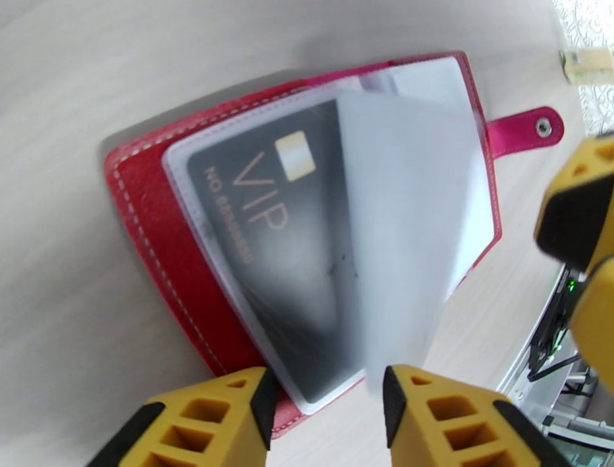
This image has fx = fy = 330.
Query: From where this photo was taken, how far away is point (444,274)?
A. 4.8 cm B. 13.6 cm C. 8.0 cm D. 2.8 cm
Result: B
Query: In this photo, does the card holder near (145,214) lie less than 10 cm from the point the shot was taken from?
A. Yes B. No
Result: A
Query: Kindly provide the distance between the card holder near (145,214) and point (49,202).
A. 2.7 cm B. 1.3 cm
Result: A
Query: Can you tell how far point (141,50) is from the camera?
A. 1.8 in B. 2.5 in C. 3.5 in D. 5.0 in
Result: B
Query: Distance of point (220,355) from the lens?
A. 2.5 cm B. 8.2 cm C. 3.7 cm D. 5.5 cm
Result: B
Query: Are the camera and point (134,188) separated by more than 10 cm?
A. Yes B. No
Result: B
